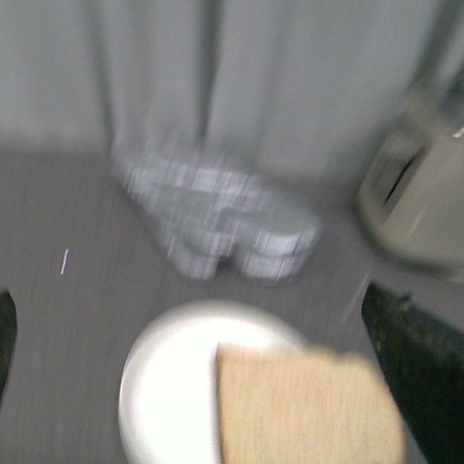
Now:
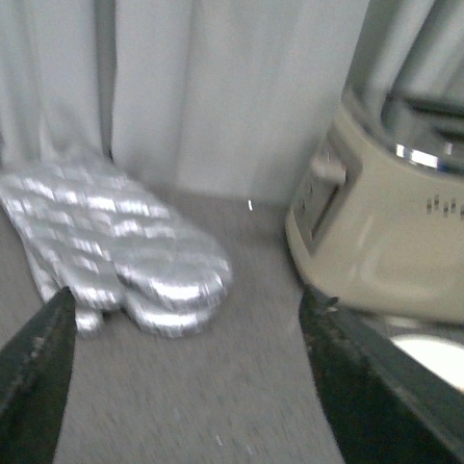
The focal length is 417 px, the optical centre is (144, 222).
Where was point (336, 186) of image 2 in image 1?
[407, 163]
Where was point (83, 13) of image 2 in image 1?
[193, 24]
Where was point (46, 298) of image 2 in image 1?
[170, 250]
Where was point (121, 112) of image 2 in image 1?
[218, 104]
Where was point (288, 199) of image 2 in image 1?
[359, 176]
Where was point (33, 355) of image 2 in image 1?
on the gripper
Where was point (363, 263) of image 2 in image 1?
[429, 226]
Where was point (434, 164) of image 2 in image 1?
out of view
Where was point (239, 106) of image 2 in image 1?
[319, 96]
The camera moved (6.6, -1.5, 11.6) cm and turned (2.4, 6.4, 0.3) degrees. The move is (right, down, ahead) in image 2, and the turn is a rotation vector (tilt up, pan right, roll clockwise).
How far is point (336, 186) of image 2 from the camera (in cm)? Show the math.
Same point in image 1: (407, 163)
Lens distortion: small
With the camera's turn undone = (407, 163) rotated by (-2.4, -6.4, -0.3) degrees = (345, 183)
Shift in x = 345 - 336 = 9 px, too small to triangulate
Estimated depth ≈ 38.7 cm
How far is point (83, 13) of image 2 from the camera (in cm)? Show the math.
Same point in image 1: (193, 24)
Lens distortion: small
With the camera's turn undone = (193, 24) rotated by (-2.4, -6.4, -0.3) degrees = (145, 46)
Shift in x = 145 - 83 = 62 px
Pixels from centre = 145 - 144 = 1 px
Depth = (focal length * move right - pixels from centre * move ahead) / shift = (417 * 6.6 - 1 * 11.6) / 62 = (2752.2 - 11.6) / 62 = 2740.6 / 62 = 44.2 cm
